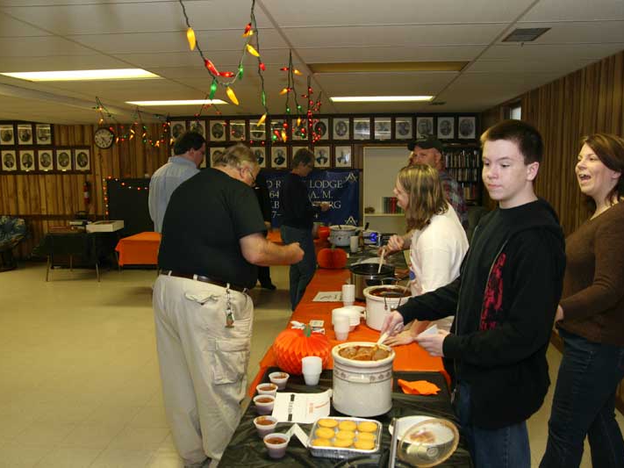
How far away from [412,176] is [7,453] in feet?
9.67

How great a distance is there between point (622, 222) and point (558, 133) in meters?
3.40

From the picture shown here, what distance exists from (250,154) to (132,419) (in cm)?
211

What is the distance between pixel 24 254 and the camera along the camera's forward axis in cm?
963

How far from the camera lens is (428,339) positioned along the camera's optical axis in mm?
1561

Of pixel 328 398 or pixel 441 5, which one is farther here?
pixel 441 5

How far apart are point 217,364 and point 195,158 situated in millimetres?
2127

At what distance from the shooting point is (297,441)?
153 cm

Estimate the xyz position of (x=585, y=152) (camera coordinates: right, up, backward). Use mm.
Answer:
(1140, 340, -2130)

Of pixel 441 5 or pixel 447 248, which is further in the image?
pixel 441 5

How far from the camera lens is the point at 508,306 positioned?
145cm

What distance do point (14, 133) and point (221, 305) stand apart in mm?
8772

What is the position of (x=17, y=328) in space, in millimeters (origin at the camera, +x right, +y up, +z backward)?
(-3212, -1033, -5678)

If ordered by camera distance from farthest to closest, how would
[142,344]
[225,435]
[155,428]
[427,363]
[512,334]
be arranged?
1. [142,344]
2. [155,428]
3. [225,435]
4. [427,363]
5. [512,334]

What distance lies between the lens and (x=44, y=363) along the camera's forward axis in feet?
15.4

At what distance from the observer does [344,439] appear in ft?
4.79

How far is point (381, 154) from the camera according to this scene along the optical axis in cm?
890

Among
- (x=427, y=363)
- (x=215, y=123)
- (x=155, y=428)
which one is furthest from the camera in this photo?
(x=215, y=123)

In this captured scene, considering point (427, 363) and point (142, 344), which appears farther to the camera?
point (142, 344)

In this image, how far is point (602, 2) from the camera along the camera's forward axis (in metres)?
2.69

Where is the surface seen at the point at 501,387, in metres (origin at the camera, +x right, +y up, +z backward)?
(0.55, -0.45, -1.50)

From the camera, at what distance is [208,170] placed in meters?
2.66

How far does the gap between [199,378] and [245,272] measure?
0.56 m
